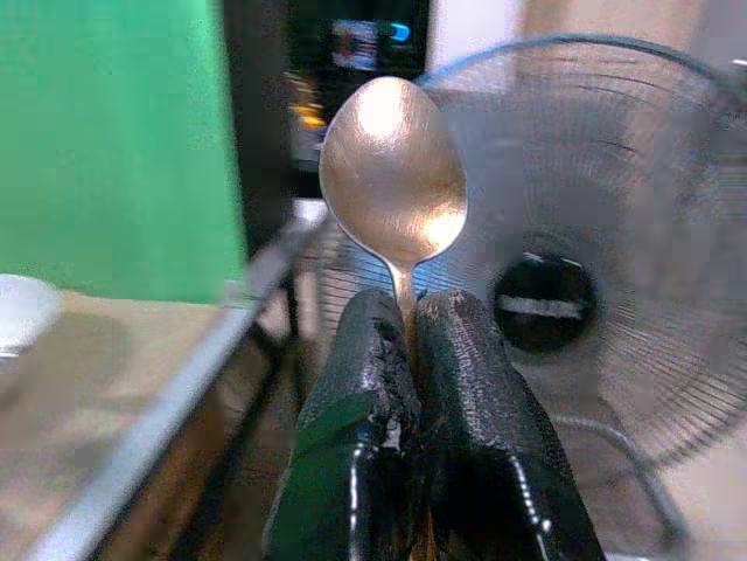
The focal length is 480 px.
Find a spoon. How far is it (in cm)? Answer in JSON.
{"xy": [391, 175], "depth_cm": 12.9}
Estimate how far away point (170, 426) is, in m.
0.320
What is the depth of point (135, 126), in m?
0.388
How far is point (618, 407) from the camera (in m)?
0.452
